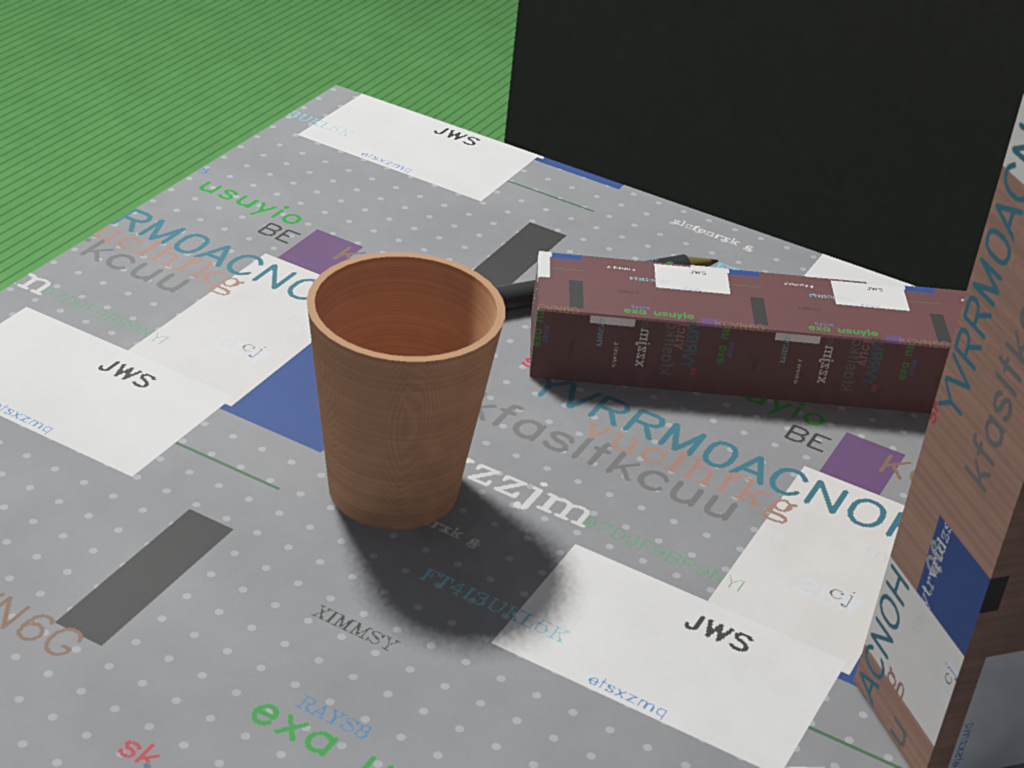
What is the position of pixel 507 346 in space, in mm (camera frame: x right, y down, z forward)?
(-2, -17, 804)

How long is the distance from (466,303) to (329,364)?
69 millimetres

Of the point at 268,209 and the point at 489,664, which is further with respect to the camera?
the point at 268,209

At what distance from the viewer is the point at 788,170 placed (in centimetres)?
116.7

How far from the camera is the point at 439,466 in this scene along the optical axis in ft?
2.217

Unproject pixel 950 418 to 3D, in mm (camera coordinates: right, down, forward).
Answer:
(141, 11, 565)

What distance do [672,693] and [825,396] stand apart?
20.5cm

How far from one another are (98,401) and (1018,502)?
39.0 centimetres

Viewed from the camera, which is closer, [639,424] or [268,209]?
[639,424]

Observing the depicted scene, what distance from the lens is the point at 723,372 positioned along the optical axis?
0.781m

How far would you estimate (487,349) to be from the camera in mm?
651

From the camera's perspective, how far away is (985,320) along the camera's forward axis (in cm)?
54.0

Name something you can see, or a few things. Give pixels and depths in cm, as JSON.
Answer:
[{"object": "cup", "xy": [400, 402], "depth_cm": 64.6}]

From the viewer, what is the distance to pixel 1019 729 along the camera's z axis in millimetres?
608

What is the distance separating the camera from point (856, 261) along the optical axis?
3.855ft

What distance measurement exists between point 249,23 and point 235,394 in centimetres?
263.2

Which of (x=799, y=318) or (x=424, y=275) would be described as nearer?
(x=424, y=275)

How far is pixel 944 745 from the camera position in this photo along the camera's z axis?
1.964 ft
